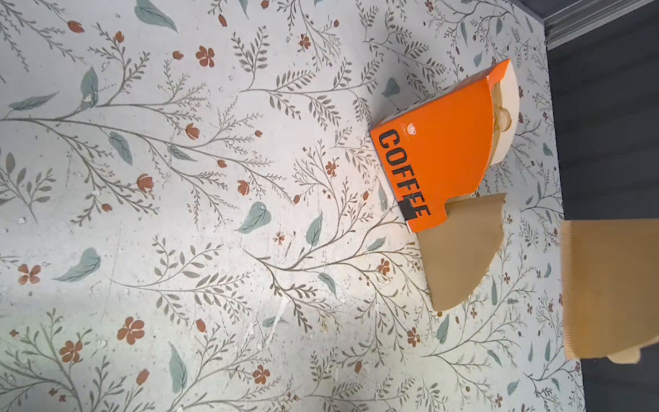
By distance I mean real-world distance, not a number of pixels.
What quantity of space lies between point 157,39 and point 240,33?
0.075m

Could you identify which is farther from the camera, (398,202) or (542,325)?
(542,325)

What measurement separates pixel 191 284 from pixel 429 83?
365mm

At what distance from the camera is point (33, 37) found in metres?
0.212

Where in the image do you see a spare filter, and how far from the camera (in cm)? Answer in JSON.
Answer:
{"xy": [461, 255], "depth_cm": 38.0}

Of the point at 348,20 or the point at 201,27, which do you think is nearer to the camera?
the point at 201,27

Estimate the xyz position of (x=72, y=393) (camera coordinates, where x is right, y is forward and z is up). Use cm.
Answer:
(-15.3, 19.3, -10.4)

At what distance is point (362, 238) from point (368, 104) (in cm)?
13.2

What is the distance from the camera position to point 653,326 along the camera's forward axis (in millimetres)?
288

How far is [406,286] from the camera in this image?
1.324 feet

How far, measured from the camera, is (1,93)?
195 millimetres

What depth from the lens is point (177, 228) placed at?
0.253 m

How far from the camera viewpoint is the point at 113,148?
233mm

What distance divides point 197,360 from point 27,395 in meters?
0.103

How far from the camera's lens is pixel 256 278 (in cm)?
28.9

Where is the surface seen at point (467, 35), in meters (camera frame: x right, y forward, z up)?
(0.175, 0.559, 0.209)

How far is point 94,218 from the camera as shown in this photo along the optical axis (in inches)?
8.58
